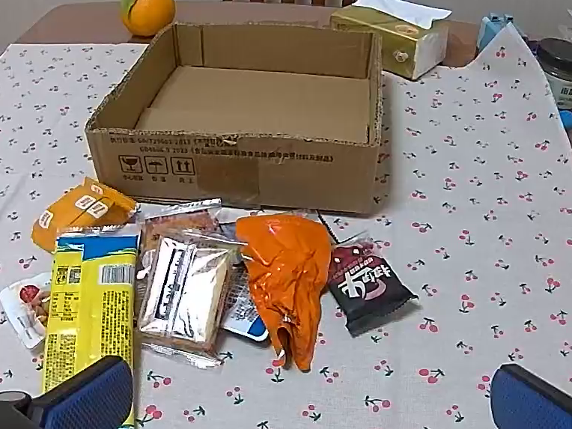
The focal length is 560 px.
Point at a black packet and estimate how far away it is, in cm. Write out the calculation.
Position in the image: (367, 291)
Endpoints: (335, 299), (387, 263)
Size in pixels = √((387 − 335)² + (299 − 263)²) = 63 px
Physical size ≈ 5.0 cm
Depth = focal length × physical size ÷ size in pixels = 560 × 5.0 ÷ 63 = 44.4 cm
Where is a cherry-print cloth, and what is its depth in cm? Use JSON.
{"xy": [484, 224], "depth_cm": 50.0}
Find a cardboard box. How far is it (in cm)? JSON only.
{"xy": [247, 112], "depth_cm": 59.1}
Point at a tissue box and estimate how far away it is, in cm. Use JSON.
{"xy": [413, 52], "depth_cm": 65.4}
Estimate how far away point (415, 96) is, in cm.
65.5
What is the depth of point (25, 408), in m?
0.090
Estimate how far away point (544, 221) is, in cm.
50.5
